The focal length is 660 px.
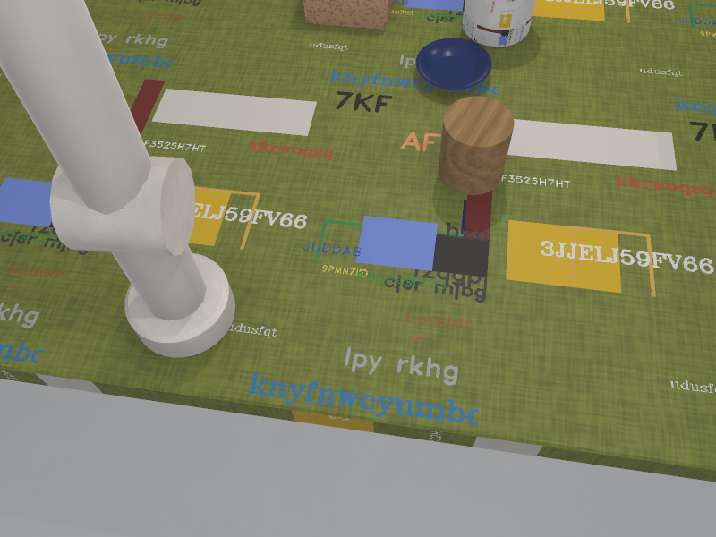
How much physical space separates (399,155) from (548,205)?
14.9 cm

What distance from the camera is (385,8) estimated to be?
71.9cm

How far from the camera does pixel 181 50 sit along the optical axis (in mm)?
736

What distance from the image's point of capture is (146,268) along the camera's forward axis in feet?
1.475

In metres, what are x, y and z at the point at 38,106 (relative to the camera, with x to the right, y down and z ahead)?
(-0.160, -0.081, 0.329)

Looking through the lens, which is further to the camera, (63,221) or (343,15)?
(343,15)

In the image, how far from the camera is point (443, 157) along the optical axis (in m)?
0.599

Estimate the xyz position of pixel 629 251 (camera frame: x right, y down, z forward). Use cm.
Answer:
(23.7, -1.4, 57.3)

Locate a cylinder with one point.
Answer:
(474,144)

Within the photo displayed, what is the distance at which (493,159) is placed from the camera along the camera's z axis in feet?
1.888

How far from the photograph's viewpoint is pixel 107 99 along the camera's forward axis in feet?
1.126

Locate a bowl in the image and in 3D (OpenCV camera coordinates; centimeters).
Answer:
(454, 63), at (10.3, -21.9, 70.3)

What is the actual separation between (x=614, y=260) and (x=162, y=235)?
381 millimetres

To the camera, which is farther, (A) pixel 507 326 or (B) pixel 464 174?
(B) pixel 464 174

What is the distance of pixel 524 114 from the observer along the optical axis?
666 millimetres

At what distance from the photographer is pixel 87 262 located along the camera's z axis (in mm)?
587

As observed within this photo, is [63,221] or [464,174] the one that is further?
[464,174]

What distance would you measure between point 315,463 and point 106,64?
1.196 m

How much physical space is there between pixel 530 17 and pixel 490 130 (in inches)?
8.37
